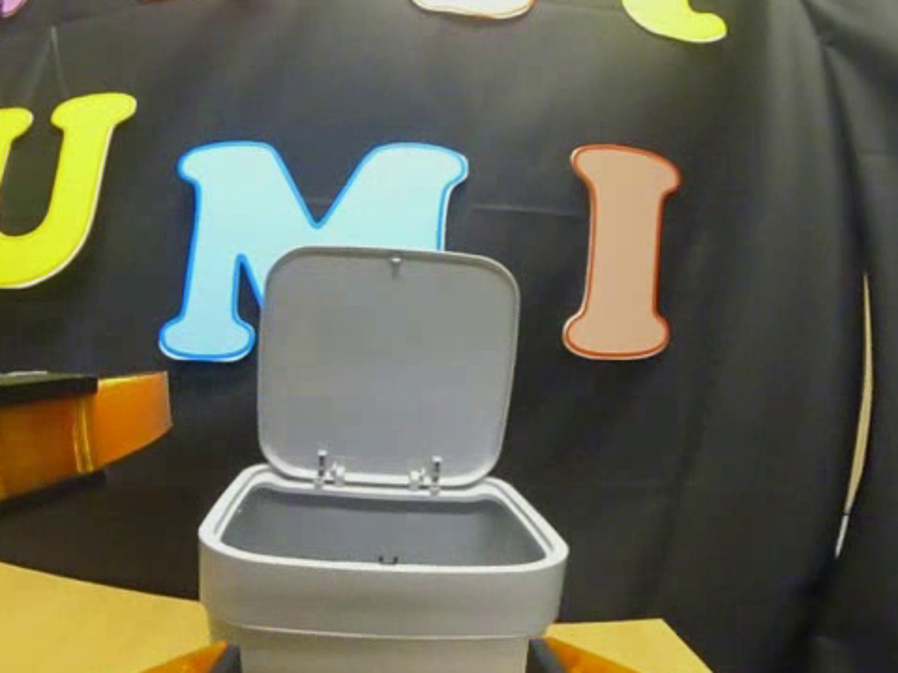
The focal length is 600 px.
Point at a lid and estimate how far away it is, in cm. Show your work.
Position in the image: (389, 321)
Edges: (259, 360), (512, 373)
Size in pixels = √((512 − 259)² + (373 − 360)²) = 253 px
Actual size ≈ 19.3 cm
Distance = focal length × actual size ÷ size in pixels = 600 × 19.3 ÷ 253 = 45.8 cm
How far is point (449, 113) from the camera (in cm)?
65.2
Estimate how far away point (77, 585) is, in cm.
71.4
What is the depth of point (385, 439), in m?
0.464
